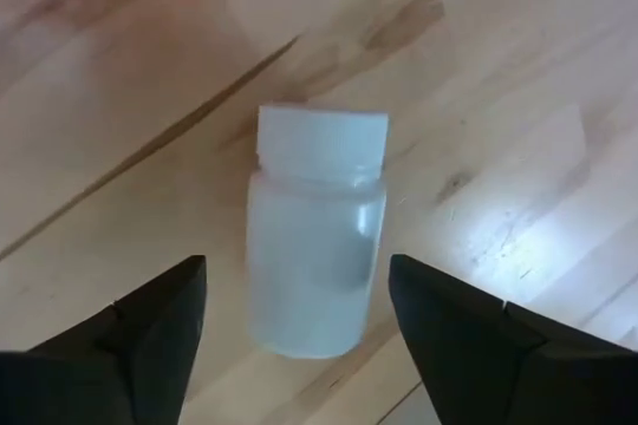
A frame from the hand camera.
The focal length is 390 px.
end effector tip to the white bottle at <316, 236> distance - 14 mm
